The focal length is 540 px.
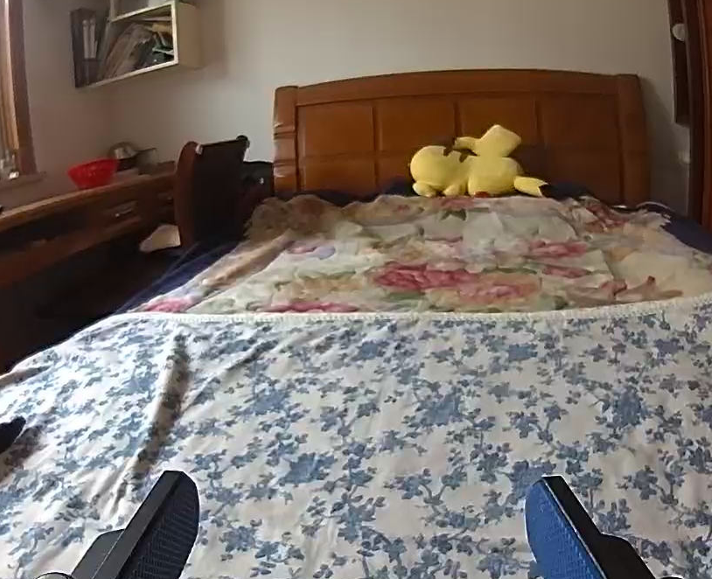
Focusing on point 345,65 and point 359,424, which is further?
point 345,65

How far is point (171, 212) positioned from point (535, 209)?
144.1cm

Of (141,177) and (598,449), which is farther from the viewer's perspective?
(141,177)

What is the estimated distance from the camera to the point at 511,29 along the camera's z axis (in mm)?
1930

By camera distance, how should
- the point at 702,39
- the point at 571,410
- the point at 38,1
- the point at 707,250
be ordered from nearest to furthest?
the point at 571,410, the point at 707,250, the point at 702,39, the point at 38,1

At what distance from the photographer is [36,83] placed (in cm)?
186.3

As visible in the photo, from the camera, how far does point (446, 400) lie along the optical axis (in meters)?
0.67

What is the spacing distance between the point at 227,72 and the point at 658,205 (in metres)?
1.85

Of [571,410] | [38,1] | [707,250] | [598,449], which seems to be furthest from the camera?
[38,1]

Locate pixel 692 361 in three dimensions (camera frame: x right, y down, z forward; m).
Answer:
(0.480, 0.093, 0.655)

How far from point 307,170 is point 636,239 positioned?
1.30 metres

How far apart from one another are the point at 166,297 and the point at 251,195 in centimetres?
84.5

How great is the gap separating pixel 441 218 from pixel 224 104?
119.3cm

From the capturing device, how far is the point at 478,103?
1.97 m

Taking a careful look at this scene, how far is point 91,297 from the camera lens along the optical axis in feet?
5.15

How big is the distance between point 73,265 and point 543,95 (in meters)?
1.87

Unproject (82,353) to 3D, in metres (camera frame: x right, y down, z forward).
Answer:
(-0.501, 0.109, 0.892)

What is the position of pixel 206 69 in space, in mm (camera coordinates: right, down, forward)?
(-671, -1008, 2239)

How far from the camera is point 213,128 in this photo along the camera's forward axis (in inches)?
91.28

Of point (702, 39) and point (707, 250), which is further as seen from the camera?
point (702, 39)

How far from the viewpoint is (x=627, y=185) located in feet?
6.13

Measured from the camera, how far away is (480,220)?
64.98 inches

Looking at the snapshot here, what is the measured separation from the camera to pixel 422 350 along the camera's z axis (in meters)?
0.82
